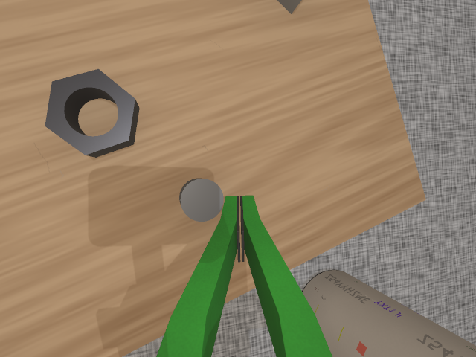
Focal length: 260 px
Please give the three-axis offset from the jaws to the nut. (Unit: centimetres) left by 8.8 cm, up by 6.2 cm, forward by 0.3 cm
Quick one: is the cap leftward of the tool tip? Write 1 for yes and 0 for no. 1
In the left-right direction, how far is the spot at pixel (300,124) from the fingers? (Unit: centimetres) right by 4.3 cm
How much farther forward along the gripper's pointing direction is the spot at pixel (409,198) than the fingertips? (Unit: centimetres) 4.3 cm
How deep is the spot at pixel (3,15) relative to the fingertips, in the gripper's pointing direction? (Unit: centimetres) 2.7 cm
